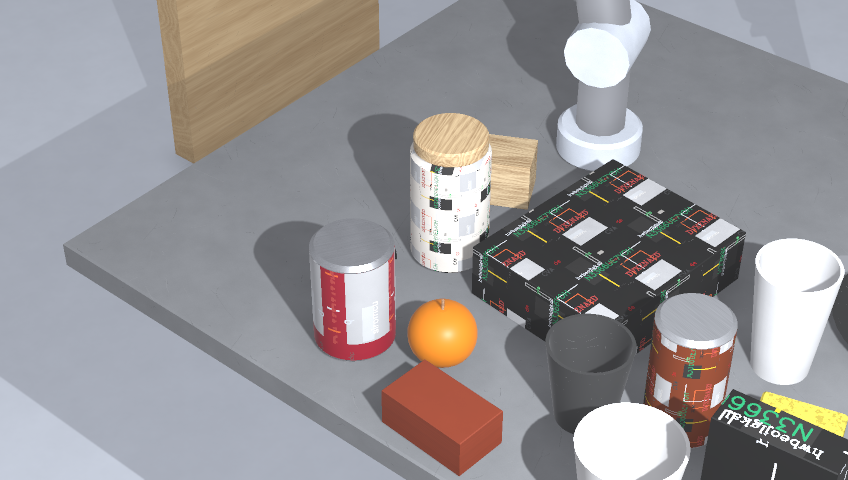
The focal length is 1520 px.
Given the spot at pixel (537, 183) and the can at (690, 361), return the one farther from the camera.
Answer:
The spot at pixel (537, 183)
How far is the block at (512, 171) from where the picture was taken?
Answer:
Roughly 1.50 metres
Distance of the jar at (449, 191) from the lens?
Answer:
Roughly 1.38 metres
